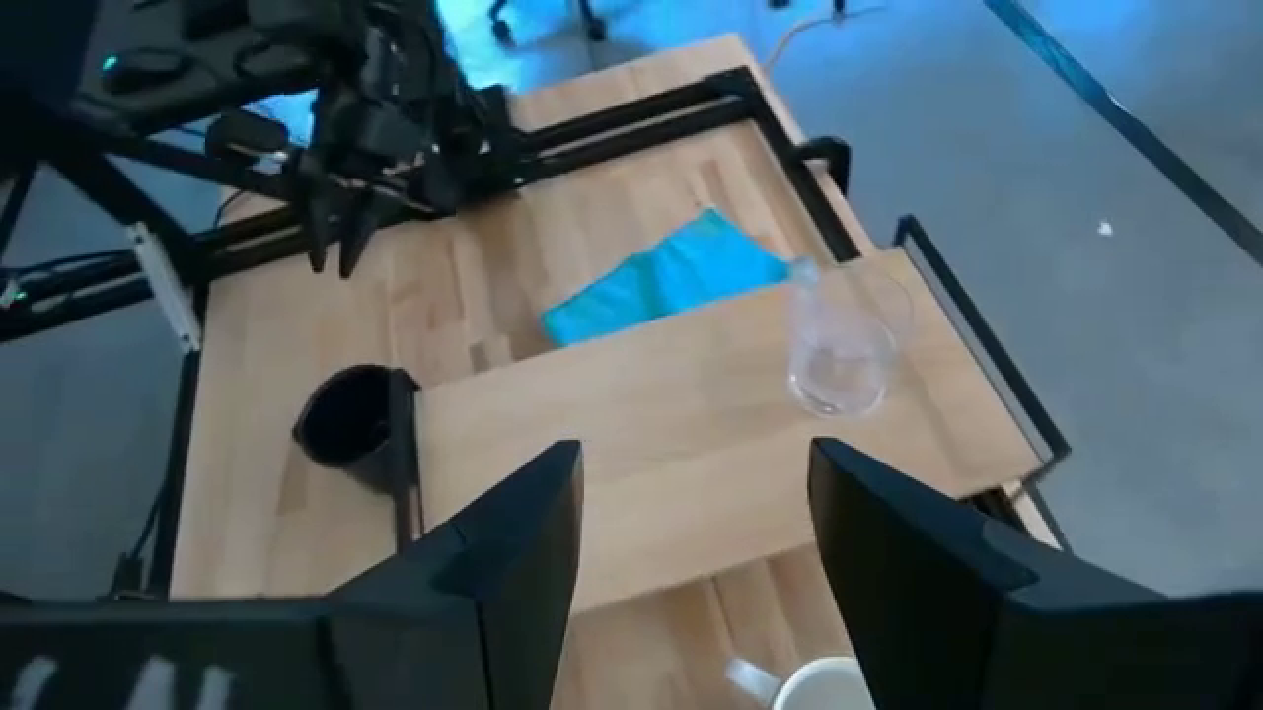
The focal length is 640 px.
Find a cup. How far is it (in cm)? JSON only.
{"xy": [853, 312], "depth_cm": 47.9}
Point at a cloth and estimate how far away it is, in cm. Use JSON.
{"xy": [707, 263], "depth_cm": 70.4}
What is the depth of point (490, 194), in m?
0.800
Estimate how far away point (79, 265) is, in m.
0.889
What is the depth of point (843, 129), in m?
2.081
